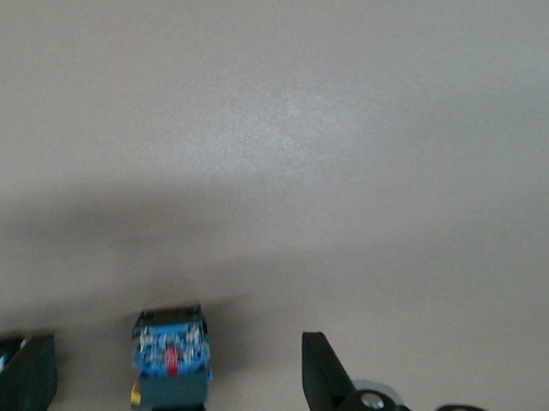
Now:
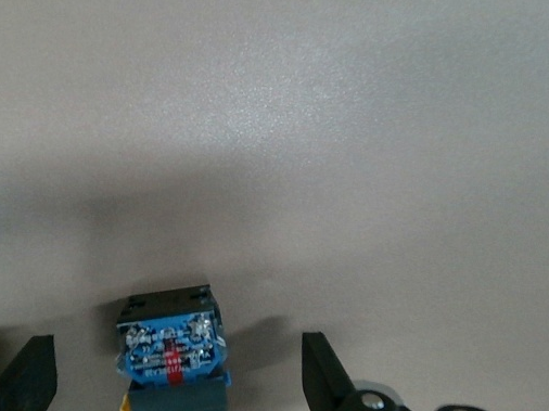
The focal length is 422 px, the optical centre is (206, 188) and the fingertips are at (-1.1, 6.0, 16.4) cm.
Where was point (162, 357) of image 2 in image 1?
[163, 355]
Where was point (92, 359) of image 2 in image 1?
[114, 353]
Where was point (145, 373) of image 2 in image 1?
[151, 366]
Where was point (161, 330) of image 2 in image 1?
[164, 335]
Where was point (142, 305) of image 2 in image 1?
[151, 317]
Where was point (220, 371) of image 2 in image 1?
[205, 368]
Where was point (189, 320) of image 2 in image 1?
[184, 329]
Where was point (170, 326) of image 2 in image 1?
[171, 333]
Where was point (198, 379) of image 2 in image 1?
[188, 372]
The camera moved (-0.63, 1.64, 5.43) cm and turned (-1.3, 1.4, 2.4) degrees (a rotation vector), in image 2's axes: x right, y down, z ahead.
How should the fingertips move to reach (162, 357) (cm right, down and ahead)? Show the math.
Same point in image 1: (163, 355)
Lens distortion: small
With the camera's turn undone = (163, 355) rotated by (1.3, -1.4, -2.4) degrees = (160, 346)
Disparity in y = 346 − 357 = -11 px
Pixels from centre = 346 − 188 = 158 px
Depth = (focal length × move down − pixels from centre × move ahead) ÷ disparity = (422 × 1.64 − 158 × 5.43) ÷ (-11) = (692.08 − 857.94) ÷ (-11) = -165.86 ÷ (-11) = 15.1 cm
Right of the camera = (x − centre x) × depth ÷ focal length = (162 − 206) × 15.1 ÷ 422 = -1.6 cm
Down from the camera = (y − centre y) × depth ÷ focal length = (357 − 188) × 15.1 ÷ 422 = 6.0 cm
From the fingertips = (right, down, depth) − fingertips = (-1.6, 6.0, 15.1) − (-1.1, 6.0, 16.4) = (-0.5, 0.0, -1.3) cm
Would the fingertips close on that exact spot? yes
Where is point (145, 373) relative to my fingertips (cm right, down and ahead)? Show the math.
Same point in image 1: (151, 366)
Lens distortion: small
With the camera's turn undone = (151, 366) rotated by (1.3, -1.4, -2.4) degrees = (148, 358)
Disparity in y = 358 − 373 = -15 px
Pixels from centre = 358 − 188 = 170 px
Depth = (focal length × move down − pixels from centre × move ahead) ÷ disparity = (422 × 1.64 − 170 × 5.43) ÷ (-15) = (692.08 − 923.1) ÷ (-15) = -231.02 ÷ (-15) = 15.4 cm
Right of the camera = (x − centre x) × depth ÷ focal length = (145 − 206) × 15.4 ÷ 422 = -2.2 cm
Down from the camera = (y − centre y) × depth ÷ focal length = (373 − 188) × 15.4 ÷ 422 = 6.8 cm
From the fingertips = (right, down, depth) − fingertips = (-2.2, 6.8, 15.4) − (-1.1, 6.0, 16.4) = (-1.1, 0.8, -1.0) cm
Would the fingertips close on that exact spot? yes
